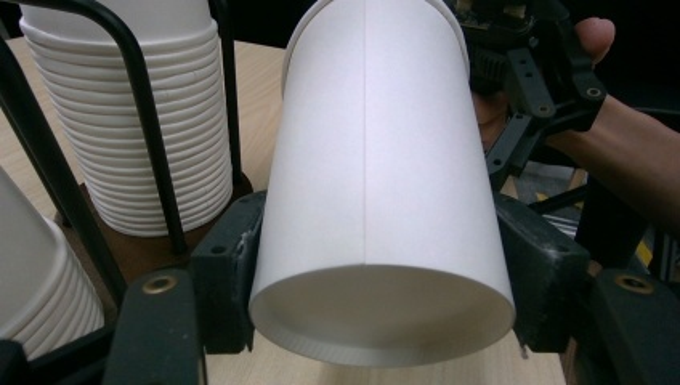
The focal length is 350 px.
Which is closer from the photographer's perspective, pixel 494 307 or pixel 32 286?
pixel 494 307

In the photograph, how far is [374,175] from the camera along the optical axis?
6.5cm

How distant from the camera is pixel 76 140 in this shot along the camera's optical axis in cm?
15.5

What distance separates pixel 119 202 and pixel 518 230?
0.175 meters

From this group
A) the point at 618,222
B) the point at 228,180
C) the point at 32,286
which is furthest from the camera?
the point at 618,222

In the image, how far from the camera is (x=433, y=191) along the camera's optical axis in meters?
0.065

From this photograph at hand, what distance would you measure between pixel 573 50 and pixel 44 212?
0.303 metres

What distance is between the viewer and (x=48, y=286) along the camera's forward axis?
10.8 centimetres

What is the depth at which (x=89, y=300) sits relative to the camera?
5.14 inches

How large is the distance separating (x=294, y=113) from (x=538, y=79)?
128 millimetres

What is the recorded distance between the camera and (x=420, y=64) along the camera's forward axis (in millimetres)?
82

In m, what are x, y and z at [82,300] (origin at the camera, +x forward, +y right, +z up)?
(0.126, -0.094, -0.039)

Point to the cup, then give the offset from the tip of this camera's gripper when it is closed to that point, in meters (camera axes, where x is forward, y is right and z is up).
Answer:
[377,199], offset (-0.051, -0.003, 0.006)

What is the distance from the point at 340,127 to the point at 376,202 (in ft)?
0.065

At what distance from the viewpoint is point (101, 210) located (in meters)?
0.181

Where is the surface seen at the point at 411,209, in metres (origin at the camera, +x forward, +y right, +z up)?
(0.062, 0.013, -0.003)

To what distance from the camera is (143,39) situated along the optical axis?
0.432 feet

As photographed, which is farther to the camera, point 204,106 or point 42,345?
point 204,106
